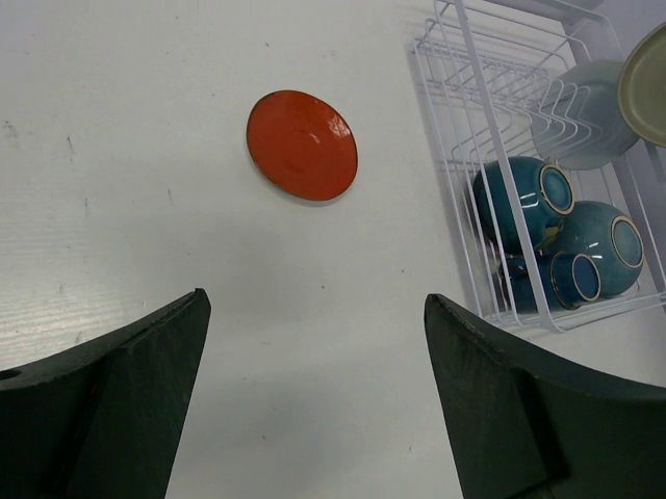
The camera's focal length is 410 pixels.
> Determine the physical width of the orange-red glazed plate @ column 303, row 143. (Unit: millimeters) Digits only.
120
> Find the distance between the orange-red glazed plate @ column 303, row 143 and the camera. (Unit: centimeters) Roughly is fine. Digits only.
42
